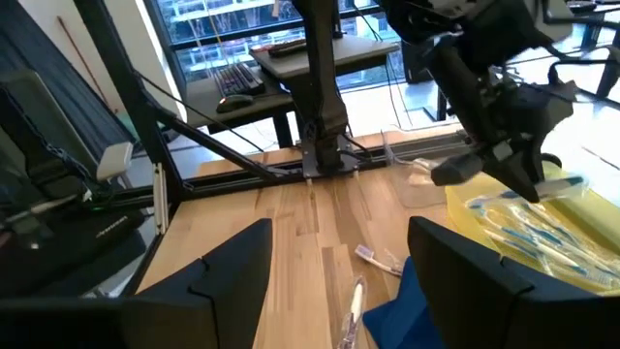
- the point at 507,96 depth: 32.9 cm
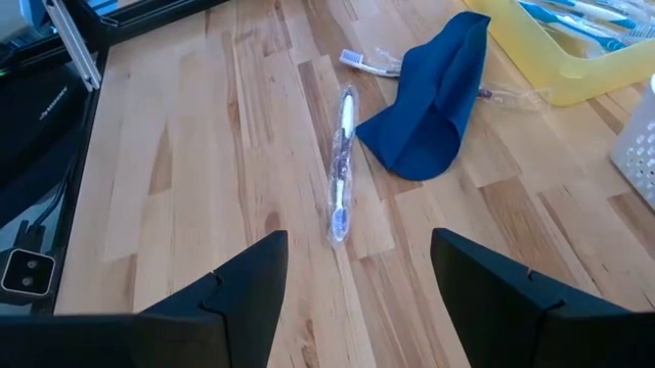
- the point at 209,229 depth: 35.1 cm
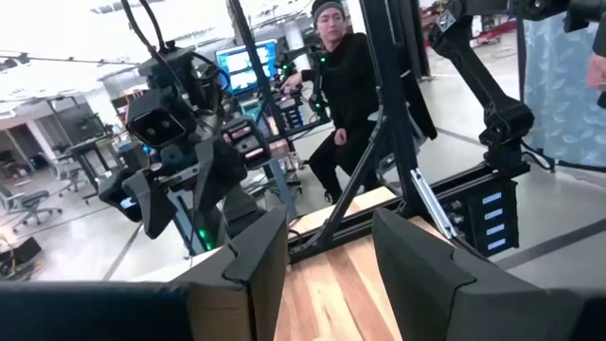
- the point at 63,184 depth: 525.1 cm
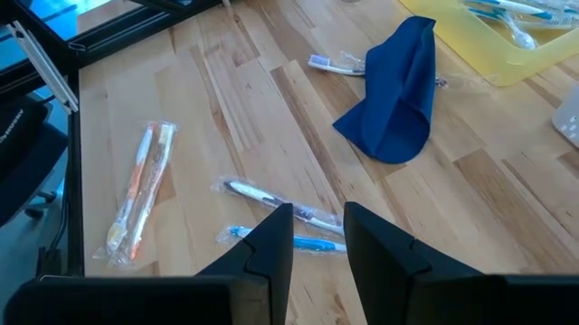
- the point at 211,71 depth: 47.1 cm
